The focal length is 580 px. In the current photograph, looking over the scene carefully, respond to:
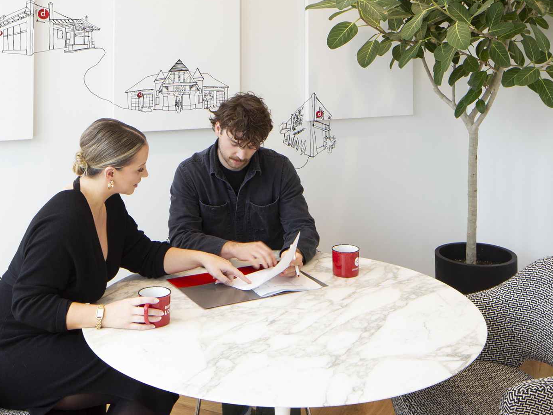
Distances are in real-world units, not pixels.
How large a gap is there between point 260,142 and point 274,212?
0.35 m

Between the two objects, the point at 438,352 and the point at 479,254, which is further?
the point at 479,254

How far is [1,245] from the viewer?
258 cm

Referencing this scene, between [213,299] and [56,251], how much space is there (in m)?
0.47

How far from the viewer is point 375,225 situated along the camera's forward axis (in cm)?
351

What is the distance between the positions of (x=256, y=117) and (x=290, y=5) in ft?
3.77

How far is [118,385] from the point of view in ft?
5.09

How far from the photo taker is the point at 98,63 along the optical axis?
8.62 feet

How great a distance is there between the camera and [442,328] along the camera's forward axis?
60.4 inches

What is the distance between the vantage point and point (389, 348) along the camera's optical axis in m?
1.42

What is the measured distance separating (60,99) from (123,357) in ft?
5.34

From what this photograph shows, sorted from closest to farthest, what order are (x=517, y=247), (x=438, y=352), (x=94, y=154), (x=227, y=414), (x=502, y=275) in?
(x=438, y=352), (x=94, y=154), (x=227, y=414), (x=502, y=275), (x=517, y=247)

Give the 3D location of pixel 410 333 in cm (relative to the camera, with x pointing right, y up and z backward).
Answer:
(34, -32, -150)

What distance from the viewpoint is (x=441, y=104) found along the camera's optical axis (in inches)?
139

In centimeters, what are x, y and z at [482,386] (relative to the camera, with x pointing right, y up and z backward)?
(64, -56, -183)

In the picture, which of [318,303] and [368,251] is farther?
[368,251]

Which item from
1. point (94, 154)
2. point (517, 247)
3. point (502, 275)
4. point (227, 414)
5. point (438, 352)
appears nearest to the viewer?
point (438, 352)

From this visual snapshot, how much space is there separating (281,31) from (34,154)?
1.41 m

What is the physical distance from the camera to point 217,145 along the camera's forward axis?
2.37m

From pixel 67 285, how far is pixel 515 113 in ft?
8.87

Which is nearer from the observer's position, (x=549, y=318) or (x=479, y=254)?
(x=549, y=318)

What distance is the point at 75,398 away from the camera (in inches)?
61.1

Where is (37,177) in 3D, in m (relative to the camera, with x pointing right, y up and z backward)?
(-1.10, 0.14, -2.60)
